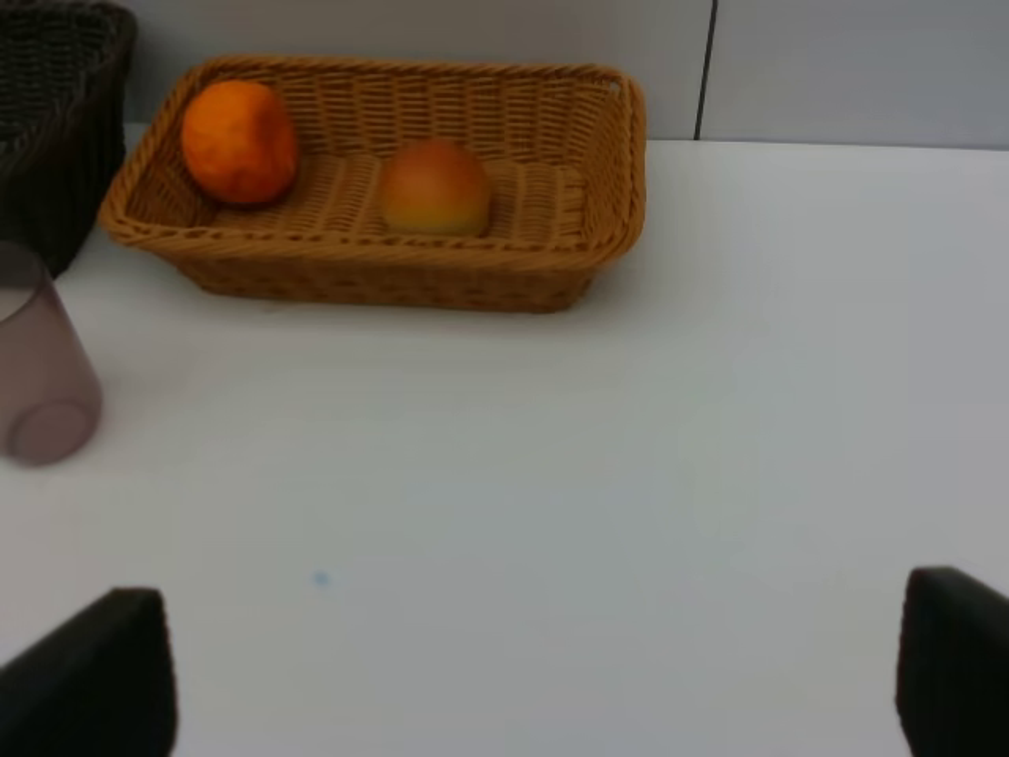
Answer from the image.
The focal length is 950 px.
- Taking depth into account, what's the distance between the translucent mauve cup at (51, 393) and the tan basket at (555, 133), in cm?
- Close to 34.1 cm.
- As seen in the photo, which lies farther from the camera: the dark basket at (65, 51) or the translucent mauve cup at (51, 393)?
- The dark basket, it's more distant.
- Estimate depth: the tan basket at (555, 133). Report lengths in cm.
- 61.8 cm or so.
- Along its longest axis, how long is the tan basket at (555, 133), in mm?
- 293 mm or so.
